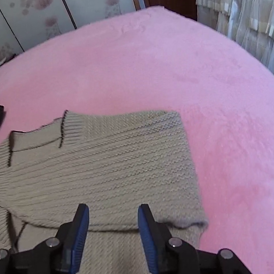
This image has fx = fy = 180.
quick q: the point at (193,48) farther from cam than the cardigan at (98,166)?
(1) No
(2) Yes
(2)
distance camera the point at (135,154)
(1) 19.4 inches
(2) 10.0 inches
(2)
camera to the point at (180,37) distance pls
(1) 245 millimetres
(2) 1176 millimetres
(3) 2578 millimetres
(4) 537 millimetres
(4)
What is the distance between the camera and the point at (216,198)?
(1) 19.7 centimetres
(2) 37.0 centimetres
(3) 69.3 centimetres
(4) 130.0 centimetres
(1)
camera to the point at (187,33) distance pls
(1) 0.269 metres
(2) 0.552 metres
(2)
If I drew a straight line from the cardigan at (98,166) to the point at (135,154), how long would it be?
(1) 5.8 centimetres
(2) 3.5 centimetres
(1)
